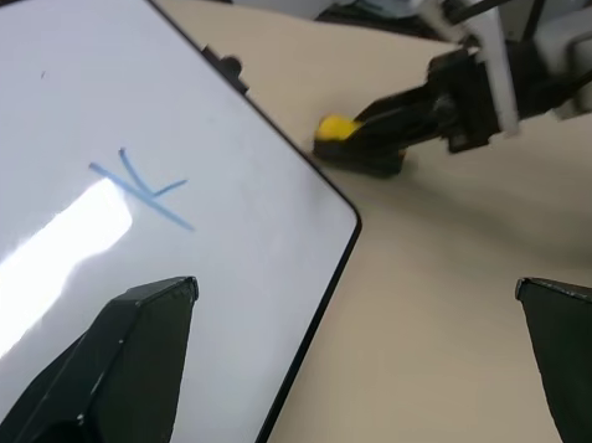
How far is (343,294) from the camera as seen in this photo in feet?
0.97

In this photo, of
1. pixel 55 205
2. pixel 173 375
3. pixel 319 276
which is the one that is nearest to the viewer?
pixel 173 375

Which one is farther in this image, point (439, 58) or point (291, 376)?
point (439, 58)

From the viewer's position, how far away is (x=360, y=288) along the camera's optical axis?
0.983ft

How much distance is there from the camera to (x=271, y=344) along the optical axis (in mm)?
229

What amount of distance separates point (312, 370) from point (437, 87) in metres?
0.19

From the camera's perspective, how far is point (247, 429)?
20.2cm

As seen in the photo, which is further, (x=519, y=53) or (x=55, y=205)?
(x=519, y=53)

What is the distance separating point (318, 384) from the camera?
0.792 ft

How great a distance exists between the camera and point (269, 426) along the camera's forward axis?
8.27 inches

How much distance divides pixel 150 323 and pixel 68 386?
0.02 m

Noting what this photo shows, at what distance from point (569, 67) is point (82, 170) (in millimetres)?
268

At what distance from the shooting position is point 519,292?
0.10 meters

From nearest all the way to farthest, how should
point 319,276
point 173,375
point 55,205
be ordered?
1. point 173,375
2. point 55,205
3. point 319,276

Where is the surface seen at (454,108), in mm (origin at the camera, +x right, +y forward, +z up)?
(102, 314, 72)

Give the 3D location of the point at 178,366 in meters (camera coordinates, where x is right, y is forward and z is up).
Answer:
(-0.022, 0.092, -0.027)

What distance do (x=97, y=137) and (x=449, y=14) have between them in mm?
202

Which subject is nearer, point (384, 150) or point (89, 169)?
point (89, 169)

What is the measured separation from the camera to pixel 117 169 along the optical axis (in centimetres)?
21.6

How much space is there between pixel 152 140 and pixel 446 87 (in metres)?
0.18

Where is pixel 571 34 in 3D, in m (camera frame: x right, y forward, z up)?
(0.160, 0.281, 0.109)

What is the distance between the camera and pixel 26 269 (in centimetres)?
17.4

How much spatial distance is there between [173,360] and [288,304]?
6.35 inches
